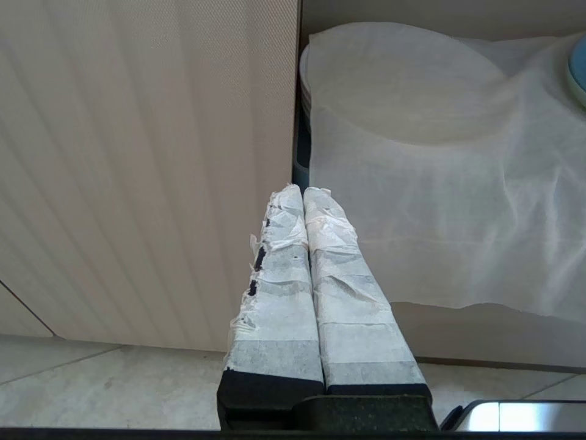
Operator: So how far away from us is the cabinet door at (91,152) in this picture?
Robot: 33.8 centimetres
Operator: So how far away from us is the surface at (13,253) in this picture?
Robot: 47.3 centimetres
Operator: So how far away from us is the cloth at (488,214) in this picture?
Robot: 40.7 centimetres
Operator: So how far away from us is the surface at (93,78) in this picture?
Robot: 28.3 centimetres
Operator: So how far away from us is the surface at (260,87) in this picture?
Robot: 28.5 centimetres
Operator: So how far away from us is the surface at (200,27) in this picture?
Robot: 25.3 centimetres
